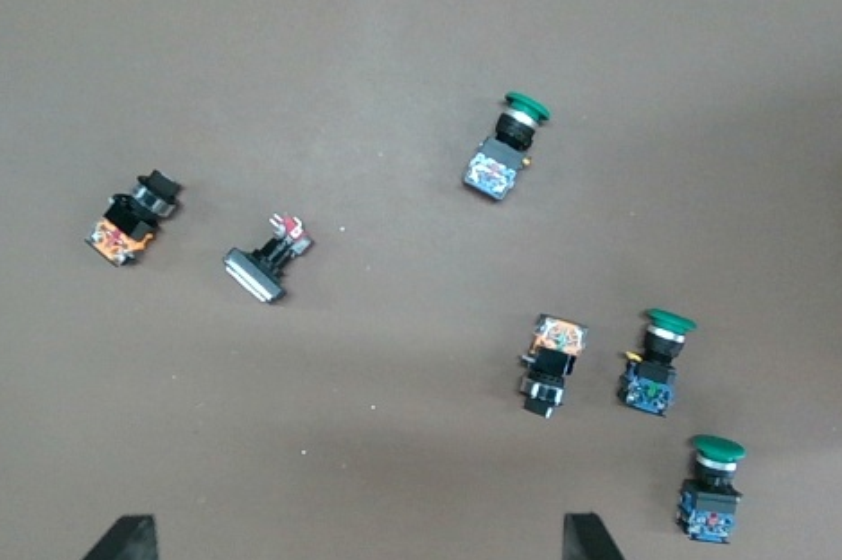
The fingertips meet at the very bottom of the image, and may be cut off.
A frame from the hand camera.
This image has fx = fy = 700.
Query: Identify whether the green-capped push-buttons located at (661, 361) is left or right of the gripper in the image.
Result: right
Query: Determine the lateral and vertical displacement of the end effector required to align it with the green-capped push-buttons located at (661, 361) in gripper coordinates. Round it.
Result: right 21 centimeters, down 4 centimeters
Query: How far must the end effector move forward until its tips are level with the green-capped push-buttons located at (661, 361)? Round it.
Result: about 37 centimeters
